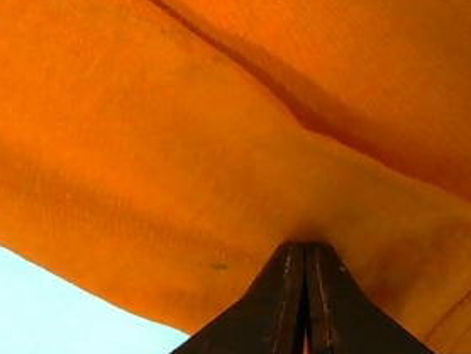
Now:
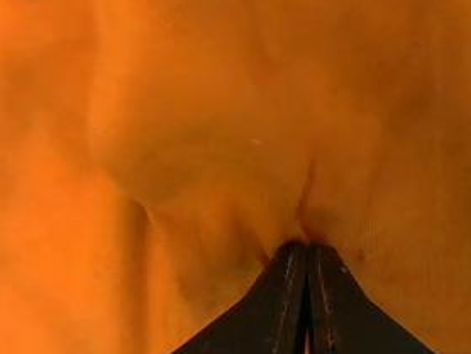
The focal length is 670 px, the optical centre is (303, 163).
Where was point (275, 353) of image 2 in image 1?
on the gripper
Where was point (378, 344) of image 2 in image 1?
on the gripper
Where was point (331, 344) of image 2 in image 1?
on the gripper
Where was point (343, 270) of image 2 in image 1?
on the gripper
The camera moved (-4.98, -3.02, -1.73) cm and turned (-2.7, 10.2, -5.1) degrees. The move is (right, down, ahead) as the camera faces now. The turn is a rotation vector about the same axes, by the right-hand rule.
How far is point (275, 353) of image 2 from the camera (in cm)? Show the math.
Same point in image 1: it moves with the camera, so can't triangulate
Depth ≈ 8.4 cm
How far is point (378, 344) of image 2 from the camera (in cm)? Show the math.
Same point in image 1: it moves with the camera, so can't triangulate
Depth ≈ 8.6 cm
